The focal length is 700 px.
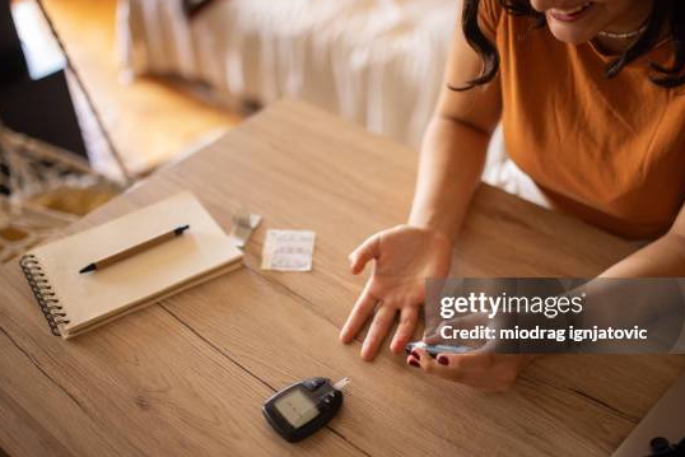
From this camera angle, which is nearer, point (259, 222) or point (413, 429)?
point (413, 429)

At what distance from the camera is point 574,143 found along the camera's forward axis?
996 millimetres

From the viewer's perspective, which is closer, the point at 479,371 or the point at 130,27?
the point at 479,371

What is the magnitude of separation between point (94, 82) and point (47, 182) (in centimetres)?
129

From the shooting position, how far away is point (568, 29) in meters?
0.84

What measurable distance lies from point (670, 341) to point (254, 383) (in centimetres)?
51

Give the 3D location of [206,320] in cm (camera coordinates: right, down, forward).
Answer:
(-18, 12, 92)

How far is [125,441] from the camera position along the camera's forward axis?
788 millimetres

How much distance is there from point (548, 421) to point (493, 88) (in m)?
0.53

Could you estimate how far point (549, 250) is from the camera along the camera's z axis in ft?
3.22

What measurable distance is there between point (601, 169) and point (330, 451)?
1.79ft

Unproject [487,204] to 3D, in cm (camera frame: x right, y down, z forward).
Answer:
(22, -4, 107)

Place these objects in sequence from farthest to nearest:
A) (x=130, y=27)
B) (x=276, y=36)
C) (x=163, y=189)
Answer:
(x=130, y=27) > (x=276, y=36) > (x=163, y=189)

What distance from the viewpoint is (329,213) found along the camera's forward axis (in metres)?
1.06

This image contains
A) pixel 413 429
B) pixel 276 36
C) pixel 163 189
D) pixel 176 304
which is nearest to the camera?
pixel 413 429

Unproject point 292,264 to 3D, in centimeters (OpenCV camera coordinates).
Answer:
(-7, 5, 99)

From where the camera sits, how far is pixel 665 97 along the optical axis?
2.92 ft

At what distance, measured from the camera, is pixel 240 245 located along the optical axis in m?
1.01

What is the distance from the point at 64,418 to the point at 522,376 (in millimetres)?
538

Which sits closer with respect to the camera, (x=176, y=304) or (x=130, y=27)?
(x=176, y=304)

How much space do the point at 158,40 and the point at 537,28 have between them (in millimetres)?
2077

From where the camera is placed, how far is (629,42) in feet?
2.97

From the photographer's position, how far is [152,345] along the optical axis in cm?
89
